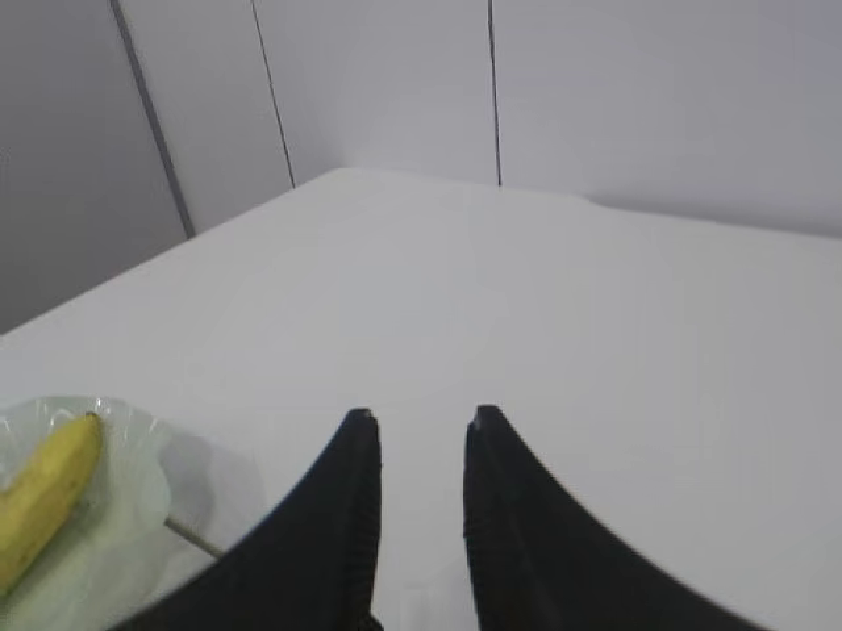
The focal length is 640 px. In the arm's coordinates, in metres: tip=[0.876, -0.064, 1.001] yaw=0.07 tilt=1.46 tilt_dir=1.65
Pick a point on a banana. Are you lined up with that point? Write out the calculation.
Banana: pixel (46, 500)
Where the gripper would land if it went straight down: below the picture
Error right in the picture: about -0.253 m
Error up in the picture: about 0.202 m
Picture right, in the arm's axes = (cos(yaw), sin(yaw)) = (cos(0.07), sin(0.07)) = (0.998, 0.070)
Picture up, in the arm's axes = (-sin(yaw), cos(yaw)) = (-0.070, 0.998)
Move = error right * picture right + error up * picture up = -0.253 * (0.998, 0.070) + 0.202 * (-0.070, 0.998) = (-0.267, 0.184) m
New position = tip + move = (0.876, -0.064) + (-0.267, 0.184) = (0.609, 0.120) m
Length of the move = sqrt((-0.267)^2 + 0.184^2) = 0.324 m
Lined up (within 0.02 m)? 0.324 >= 0.02, so no
